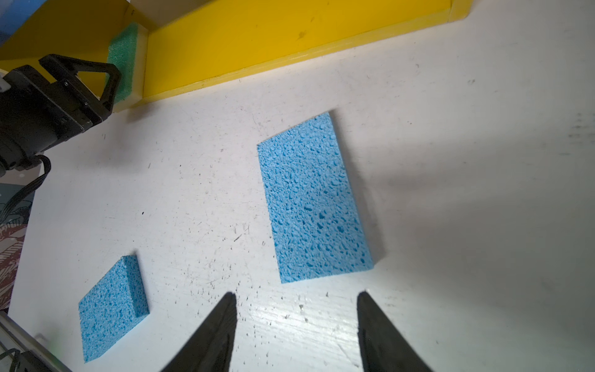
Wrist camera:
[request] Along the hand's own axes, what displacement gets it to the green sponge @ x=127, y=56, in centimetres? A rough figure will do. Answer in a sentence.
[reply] The arm brings its fingertips to the green sponge @ x=127, y=56 by translating the gripper 25 centimetres to the left, 11 centimetres up and 29 centimetres forward.
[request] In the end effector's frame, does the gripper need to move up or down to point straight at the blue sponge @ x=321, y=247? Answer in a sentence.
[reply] For pointing at the blue sponge @ x=321, y=247, the required vertical shift in gripper coordinates is down.
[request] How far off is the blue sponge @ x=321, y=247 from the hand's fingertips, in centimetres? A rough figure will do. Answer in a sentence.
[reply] From the fingertips, the distance to the blue sponge @ x=321, y=247 comes to 7 centimetres.
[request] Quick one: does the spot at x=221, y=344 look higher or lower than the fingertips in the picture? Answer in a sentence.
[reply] The spot at x=221, y=344 is lower in the picture.
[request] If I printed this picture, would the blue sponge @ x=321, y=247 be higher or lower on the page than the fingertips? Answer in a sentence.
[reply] In the picture, the blue sponge @ x=321, y=247 appears higher than the fingertips.
